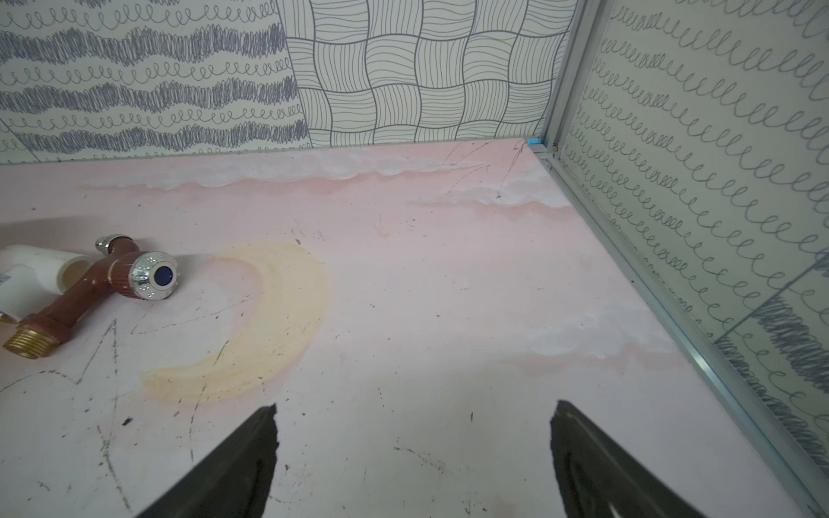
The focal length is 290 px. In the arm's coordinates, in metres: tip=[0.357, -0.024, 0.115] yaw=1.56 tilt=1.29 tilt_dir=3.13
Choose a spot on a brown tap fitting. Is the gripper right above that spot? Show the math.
Brown tap fitting: at (139, 274)
Spot straight below the gripper: (411, 489)
Error right in the picture ~ -0.214 m
Error up in the picture ~ 0.119 m
Picture right, in the arm's axes = (cos(yaw), sin(yaw)) = (cos(1.56), sin(1.56)) = (0.011, 1.000)
Picture up, in the arm's axes = (-sin(yaw), cos(yaw)) = (-1.000, 0.011)
Move = error right * picture right + error up * picture up = -0.214 * (0.011, 1.000) + 0.119 * (-1.000, 0.011) = (-0.121, -0.213) m
Target = tip + move = (0.357, -0.024) + (-0.121, -0.213) = (0.236, -0.237) m
Length of the move = sqrt((-0.121)**2 + (-0.213)**2) = 0.245 m
Lined up (within 0.02 m)? 0.245 >= 0.02, so no
